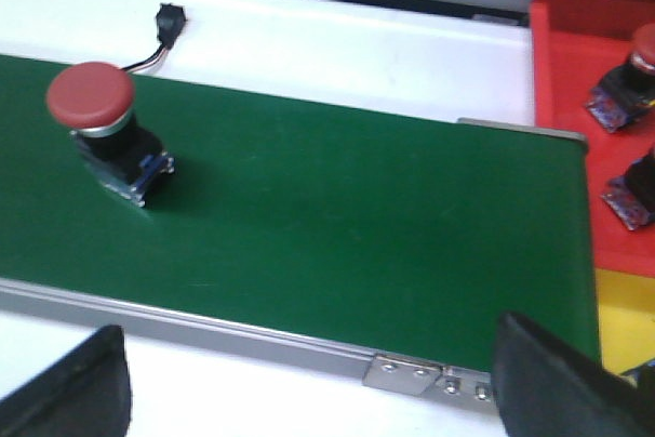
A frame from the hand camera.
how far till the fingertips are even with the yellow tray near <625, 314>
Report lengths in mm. 199 mm
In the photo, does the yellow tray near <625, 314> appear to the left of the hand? no
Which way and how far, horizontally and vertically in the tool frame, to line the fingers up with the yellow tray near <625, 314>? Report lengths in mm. right: 197 mm, then down: 107 mm
